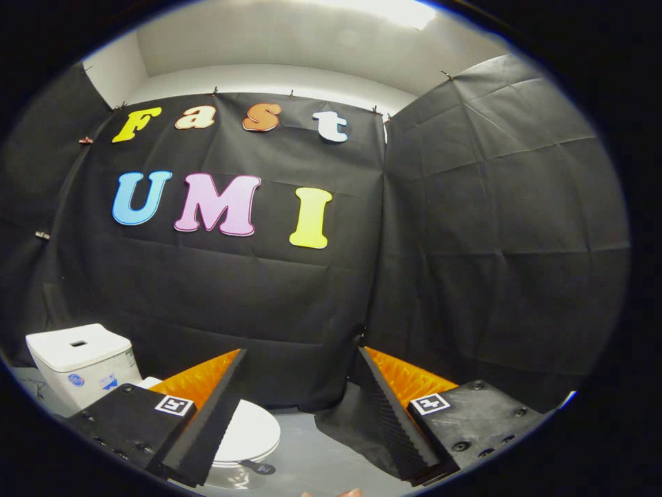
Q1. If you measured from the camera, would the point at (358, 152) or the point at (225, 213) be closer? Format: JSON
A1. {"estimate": "point at (225, 213)"}

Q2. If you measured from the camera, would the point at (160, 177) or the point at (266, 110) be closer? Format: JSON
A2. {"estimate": "point at (160, 177)"}

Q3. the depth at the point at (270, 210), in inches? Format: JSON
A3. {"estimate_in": 36.8}

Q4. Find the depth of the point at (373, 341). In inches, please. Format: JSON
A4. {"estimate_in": 37.8}

